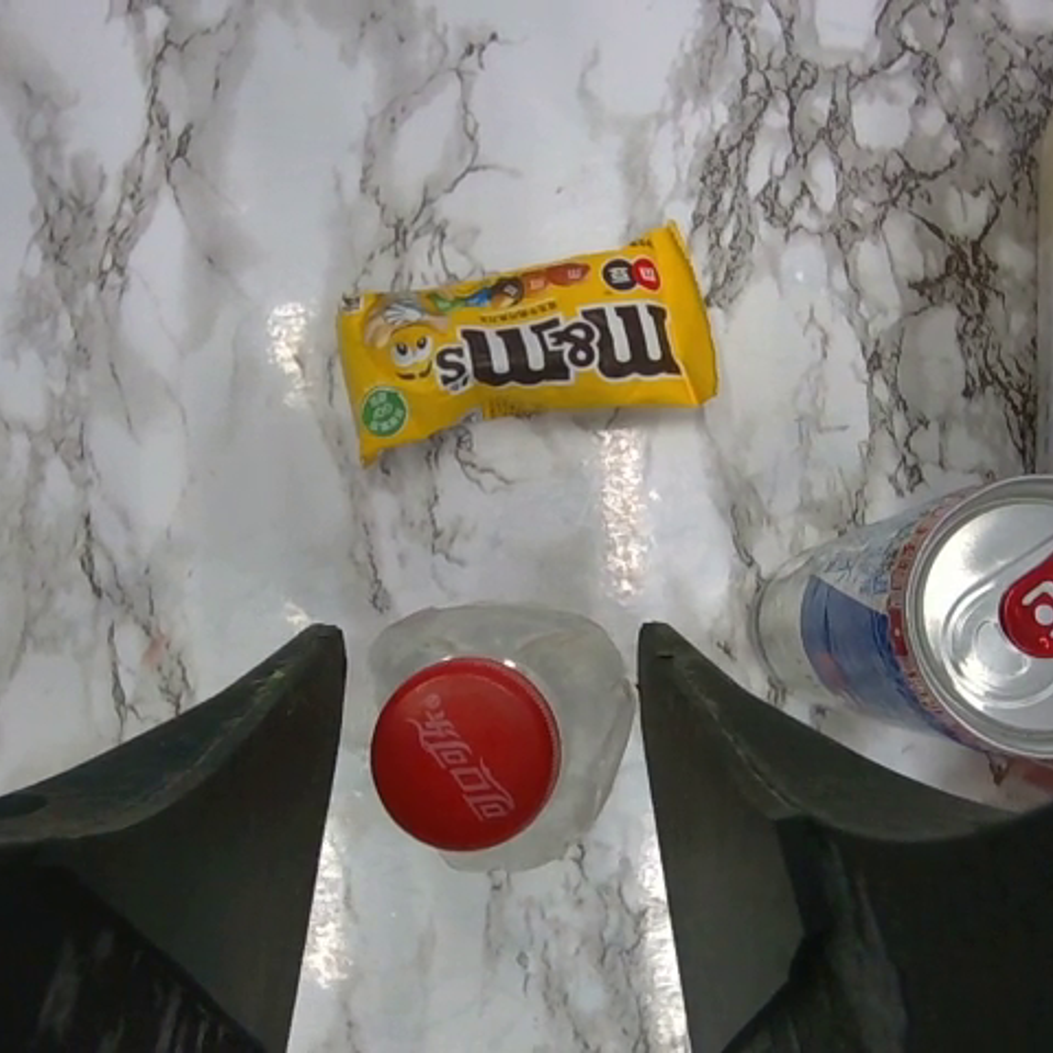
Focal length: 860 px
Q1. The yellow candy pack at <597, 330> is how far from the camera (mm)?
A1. Estimated at 279 millimetres.

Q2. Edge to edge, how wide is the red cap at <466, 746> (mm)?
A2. I'd estimate 29 millimetres.

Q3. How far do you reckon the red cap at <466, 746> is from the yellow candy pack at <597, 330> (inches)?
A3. The distance is about 7.1 inches.

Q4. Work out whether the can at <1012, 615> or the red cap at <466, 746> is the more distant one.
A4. The can is further.

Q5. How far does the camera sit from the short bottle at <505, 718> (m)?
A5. Maybe 0.133 metres.

